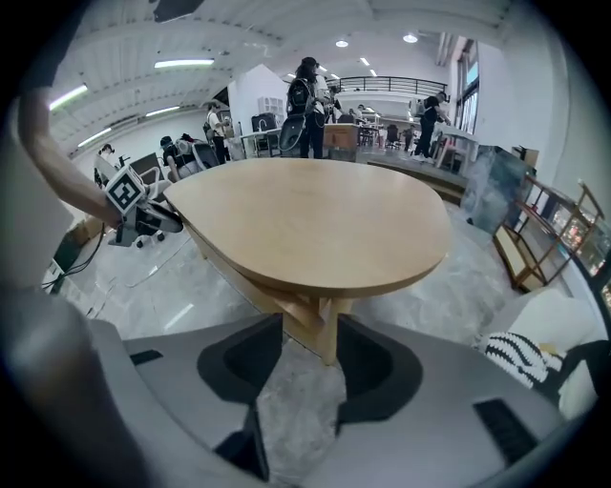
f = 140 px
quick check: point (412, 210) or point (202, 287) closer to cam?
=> Between point (412, 210) and point (202, 287), the lens is nearest to point (412, 210).
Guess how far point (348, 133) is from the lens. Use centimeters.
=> Point (348, 133) sits 188.9 cm from the camera.
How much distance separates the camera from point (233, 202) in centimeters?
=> Point (233, 202) appears at a camera distance of 21.8 cm.
